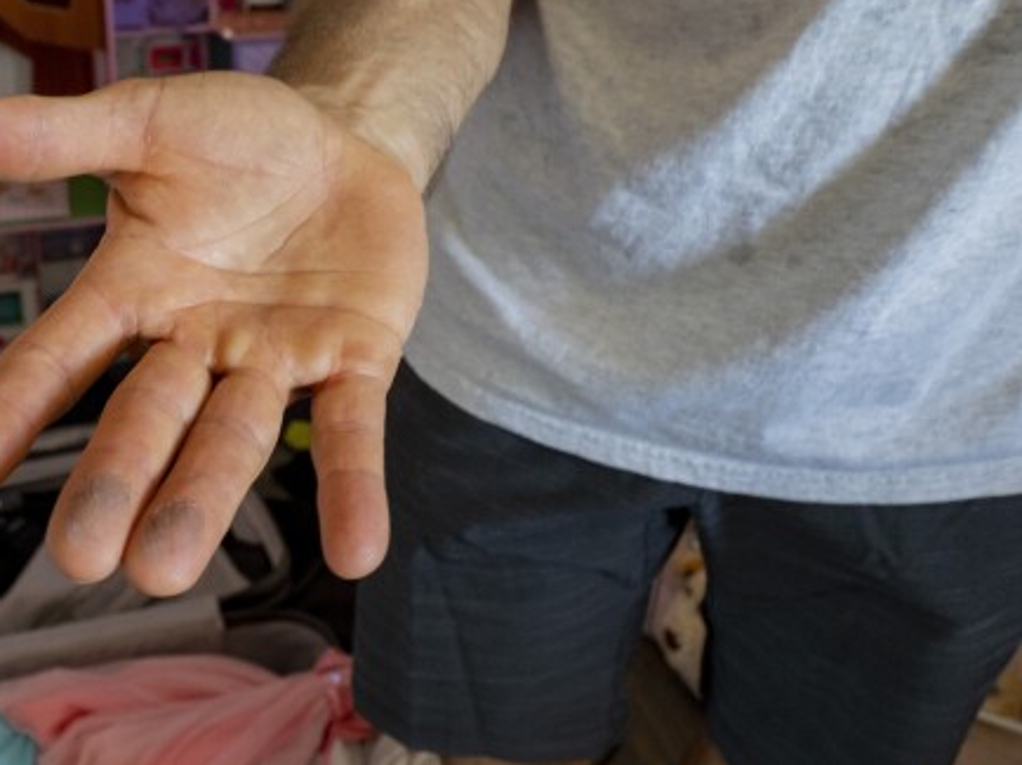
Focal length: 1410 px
As the crow flies, pixel (208, 629) to the pink garment seen at (180, 754) is 201mm.
Ranking the pink garment seen at (180, 754) and the navy blue shorts by depth, the farther comes out as the pink garment.
Pixel (585, 255) sits 806mm from the camera.
